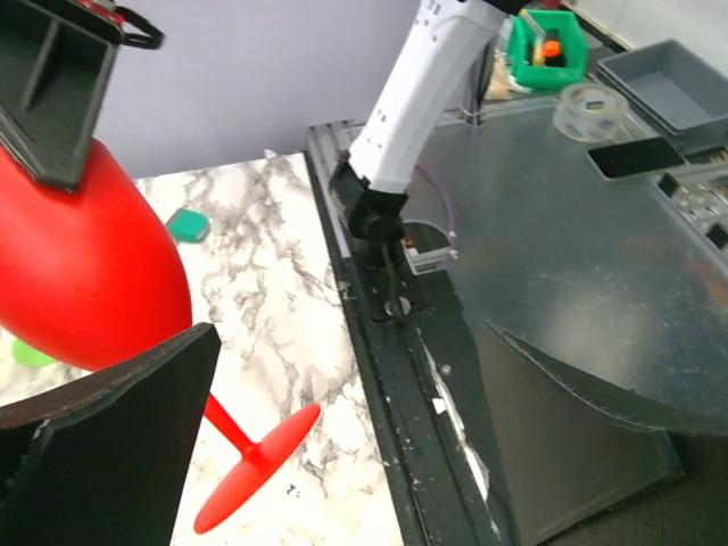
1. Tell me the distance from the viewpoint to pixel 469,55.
approx. 39.2 cm
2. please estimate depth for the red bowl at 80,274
approx. 17.3 cm
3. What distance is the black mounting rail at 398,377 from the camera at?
approx. 50.3 cm
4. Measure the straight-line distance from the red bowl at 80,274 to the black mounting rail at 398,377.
approx. 37.9 cm
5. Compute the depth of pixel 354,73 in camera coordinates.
approx. 72.9 cm
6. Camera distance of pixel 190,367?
approx. 12.6 cm
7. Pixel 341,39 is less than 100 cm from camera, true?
yep
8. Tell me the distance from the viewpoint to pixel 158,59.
approx. 63.2 cm
